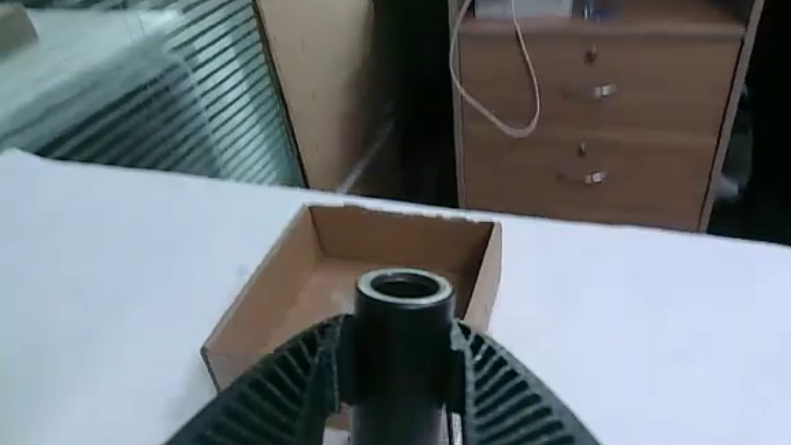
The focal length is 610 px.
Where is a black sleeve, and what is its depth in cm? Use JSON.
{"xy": [403, 388], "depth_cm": 13.1}
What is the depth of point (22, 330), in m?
0.459
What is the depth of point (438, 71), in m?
1.941
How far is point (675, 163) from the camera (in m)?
1.211
